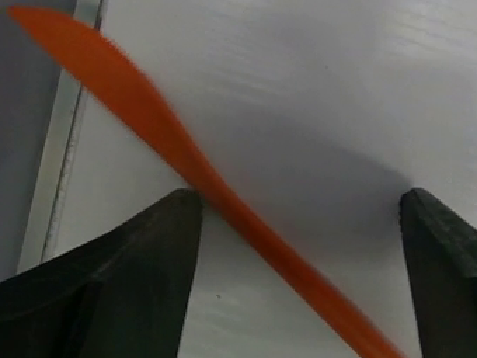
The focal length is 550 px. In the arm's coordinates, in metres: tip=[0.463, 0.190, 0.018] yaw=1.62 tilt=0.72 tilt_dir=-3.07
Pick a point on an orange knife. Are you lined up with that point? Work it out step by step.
Orange knife: pixel (136, 90)
Spot straight below the gripper: (299, 192)
Error right in the image ≈ -0.043 m
Error up in the image ≈ 0.029 m
Image right, in the arm's axes = (cos(yaw), sin(yaw)) = (cos(1.62), sin(1.62)) = (-0.049, 0.999)
Image up, in the arm's axes = (-sin(yaw), cos(yaw)) = (-0.999, -0.049)
Move = error right × image right + error up × image up = -0.043 × (-0.049, 0.999) + 0.029 × (-0.999, -0.049) = (-0.027, -0.044) m
Target = tip + move = (0.463, 0.190) + (-0.027, -0.044) = (0.436, 0.146) m
Length of the move = √((-0.027)² + (-0.044)²) = 0.052 m
Lined up (within 0.02 m)? 0.052 ≥ 0.02, so no
